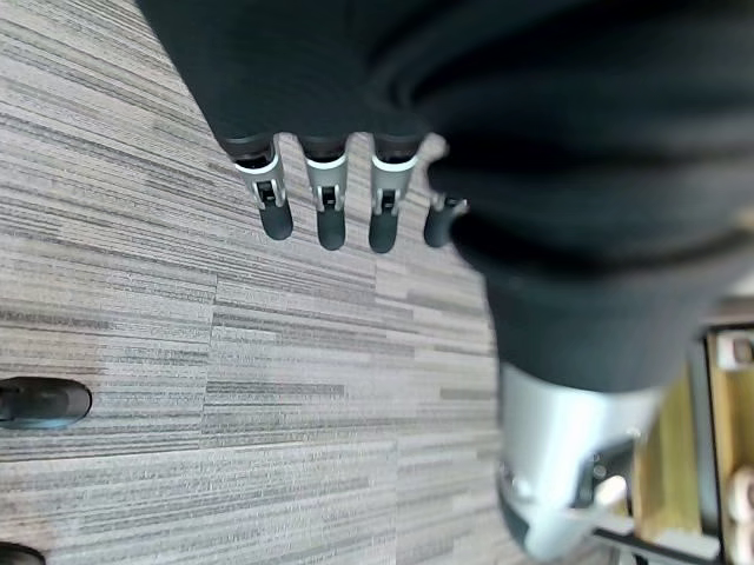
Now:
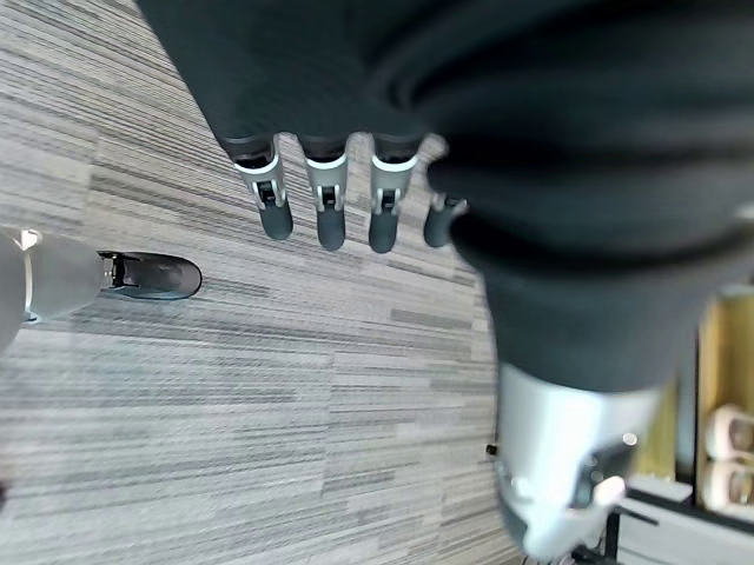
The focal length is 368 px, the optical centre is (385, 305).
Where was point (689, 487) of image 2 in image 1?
[717, 542]
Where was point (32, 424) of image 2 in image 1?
[168, 533]
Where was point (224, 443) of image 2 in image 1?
[312, 530]
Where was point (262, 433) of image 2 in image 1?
[341, 518]
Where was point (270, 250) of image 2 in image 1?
[343, 351]
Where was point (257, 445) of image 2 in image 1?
[337, 529]
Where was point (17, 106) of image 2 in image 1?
[157, 264]
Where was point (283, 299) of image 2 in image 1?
[353, 393]
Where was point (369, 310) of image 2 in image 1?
[420, 391]
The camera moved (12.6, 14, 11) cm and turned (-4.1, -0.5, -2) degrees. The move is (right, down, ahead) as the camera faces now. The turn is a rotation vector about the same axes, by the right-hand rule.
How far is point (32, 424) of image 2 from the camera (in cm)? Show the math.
Same point in image 1: (168, 533)
Lens distortion: small
Without the rotation = (168, 533) rotated by (4.1, 0.5, 2) degrees = (174, 490)
Parallax in x = 174 - 32 = 142 px
Pixels from centre = 174 - 385 = -211 px
Depth = (focal length × move right - pixels from centre × move ahead) / parallax = (368 × 12.6 - (-211) × 11) / 142 = (4636.8 - (-2321)) / 142 = 6957.8 / 142 = 49.0 cm
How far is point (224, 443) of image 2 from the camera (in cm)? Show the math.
Same point in image 1: (312, 530)
Lens distortion: small
Without the rotation = (312, 530) rotated by (4.1, 0.5, 2) degrees = (311, 492)
Parallax in x = 311 - 224 = 87 px
Pixels from centre = 311 - 385 = -74 px
Depth = (focal length × move right - pixels from centre × move ahead) / parallax = (368 × 12.6 - (-74) × 11) / 87 = (4636.8 - (-814)) / 87 = 5450.8 / 87 = 62.7 cm
